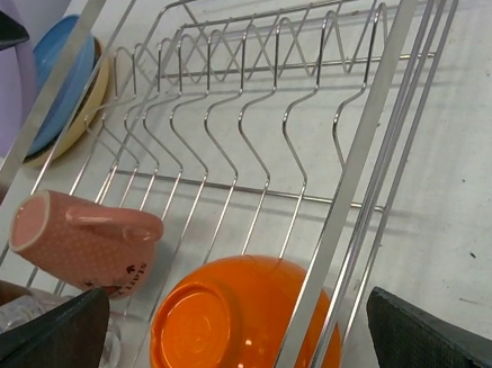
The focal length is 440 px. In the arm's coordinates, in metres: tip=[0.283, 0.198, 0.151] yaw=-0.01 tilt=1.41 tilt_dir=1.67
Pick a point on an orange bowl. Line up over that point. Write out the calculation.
Orange bowl: pixel (221, 324)
Going straight down, the gripper lands at: (319, 331)
Gap right in the image ~ -0.047 m
Gap up in the image ~ 0.009 m
Image right, in the arm's axes = (cos(yaw), sin(yaw)) = (cos(-0.01), sin(-0.01)) = (1.000, -0.010)
Image up, in the arm's axes = (-sin(yaw), cos(yaw)) = (0.010, 1.000)
Move = gap right * image right + gap up * image up = -0.047 * (1.000, -0.010) + 0.009 * (0.010, 1.000) = (-0.047, 0.009) m
Goal = tip + move = (0.283, 0.198) + (-0.047, 0.009) = (0.236, 0.207) m
Distance to move = sqrt((-0.047)**2 + 0.009**2) = 0.048 m
Lined up before moving (within 0.02 m)? 0.048 >= 0.02, so no
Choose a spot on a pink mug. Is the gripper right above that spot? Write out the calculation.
Pink mug: pixel (88, 243)
Going straight down, the gripper lands at: (319, 331)
Gap right in the image ~ -0.156 m
Gap up in the image ~ 0.081 m
Image right, in the arm's axes = (cos(yaw), sin(yaw)) = (cos(-0.01), sin(-0.01)) = (1.000, -0.010)
Image up, in the arm's axes = (-sin(yaw), cos(yaw)) = (0.010, 1.000)
Move = gap right * image right + gap up * image up = -0.156 * (1.000, -0.010) + 0.081 * (0.010, 1.000) = (-0.155, 0.083) m
Goal = tip + move = (0.283, 0.198) + (-0.155, 0.083) = (0.128, 0.281) m
Distance to move = sqrt((-0.155)**2 + 0.083**2) = 0.176 m
Lined up (within 0.02 m)? 0.176 >= 0.02, so no
